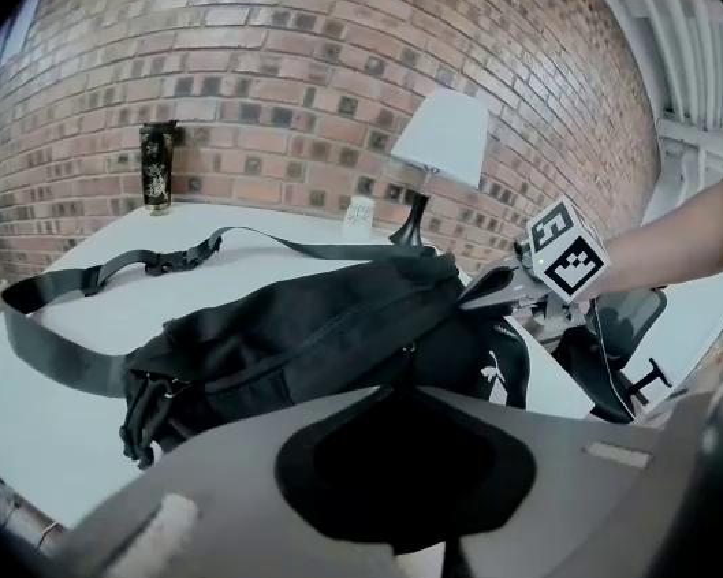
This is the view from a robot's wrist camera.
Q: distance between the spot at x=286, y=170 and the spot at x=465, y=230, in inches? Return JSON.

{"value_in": 23.3}

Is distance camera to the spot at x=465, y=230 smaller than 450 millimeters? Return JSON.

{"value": false}

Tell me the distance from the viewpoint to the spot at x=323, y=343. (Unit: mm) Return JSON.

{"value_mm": 137}

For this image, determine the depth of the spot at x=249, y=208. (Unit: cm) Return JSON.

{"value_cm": 48.8}

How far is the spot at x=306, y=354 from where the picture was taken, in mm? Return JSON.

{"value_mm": 132}

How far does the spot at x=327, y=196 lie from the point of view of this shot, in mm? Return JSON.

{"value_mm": 520}

